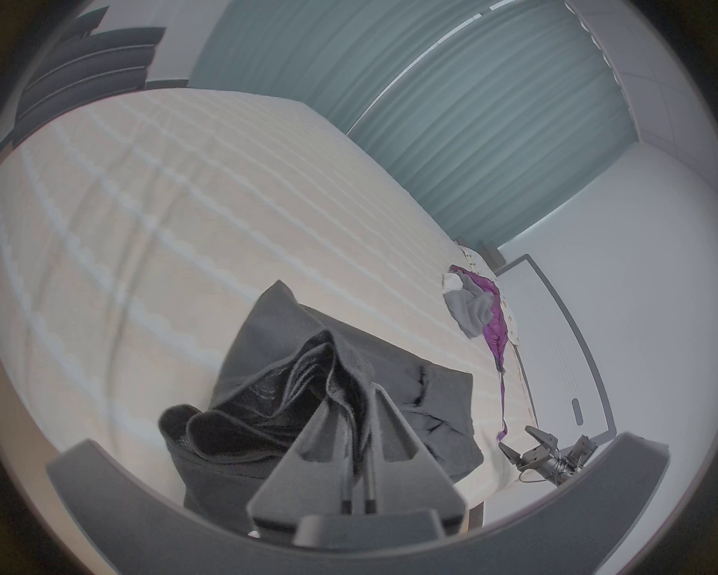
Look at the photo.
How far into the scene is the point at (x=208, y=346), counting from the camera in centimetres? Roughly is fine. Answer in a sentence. The photo places the point at (x=208, y=346) at a depth of 14 centimeters.
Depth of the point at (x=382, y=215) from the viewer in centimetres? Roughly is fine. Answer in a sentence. The depth at the point at (x=382, y=215) is 57 centimeters.
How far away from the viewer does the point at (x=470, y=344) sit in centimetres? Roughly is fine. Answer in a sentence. The depth of the point at (x=470, y=344) is 53 centimeters.
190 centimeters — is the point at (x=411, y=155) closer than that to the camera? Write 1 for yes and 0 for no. 1
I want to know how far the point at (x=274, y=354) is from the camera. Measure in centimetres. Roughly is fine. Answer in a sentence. From the viewpoint of this photo, the point at (x=274, y=354) is 15 centimeters away.
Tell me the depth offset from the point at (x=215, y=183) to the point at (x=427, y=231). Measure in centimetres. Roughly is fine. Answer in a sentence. The front-to-back separation from the point at (x=215, y=183) back to the point at (x=427, y=231) is 70 centimeters.
